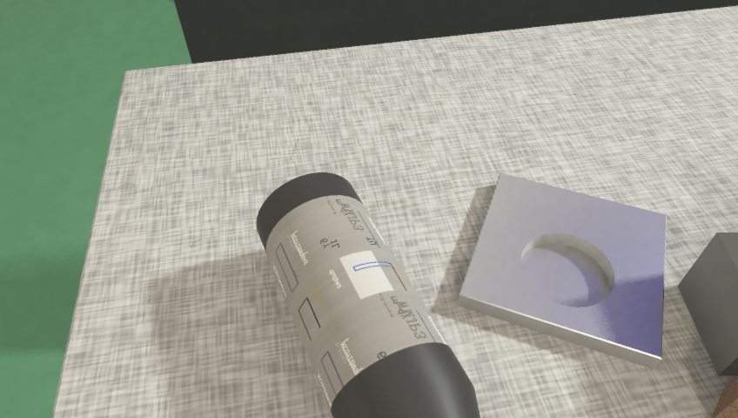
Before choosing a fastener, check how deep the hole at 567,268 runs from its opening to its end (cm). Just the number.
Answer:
0.8
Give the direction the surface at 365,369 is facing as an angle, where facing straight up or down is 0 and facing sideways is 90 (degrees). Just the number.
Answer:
27
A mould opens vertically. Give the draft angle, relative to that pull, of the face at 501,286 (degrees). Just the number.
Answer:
90
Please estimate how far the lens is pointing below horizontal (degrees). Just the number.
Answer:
48
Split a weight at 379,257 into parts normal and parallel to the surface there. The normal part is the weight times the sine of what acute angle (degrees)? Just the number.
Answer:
57
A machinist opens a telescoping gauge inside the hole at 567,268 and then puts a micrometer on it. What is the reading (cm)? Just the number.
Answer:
4.1
